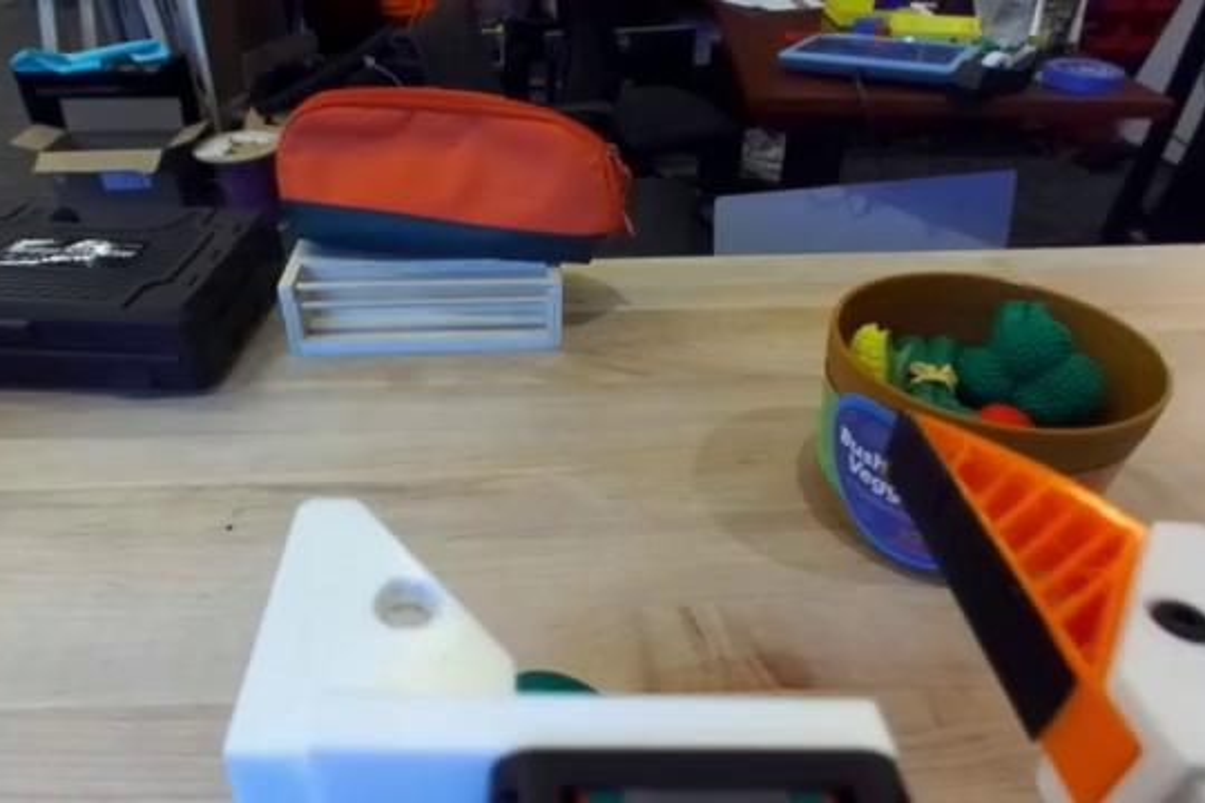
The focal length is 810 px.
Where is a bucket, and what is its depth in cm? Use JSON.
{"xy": [927, 304], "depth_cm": 42.3}
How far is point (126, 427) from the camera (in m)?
0.490
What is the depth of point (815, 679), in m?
0.339
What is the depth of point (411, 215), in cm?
54.5
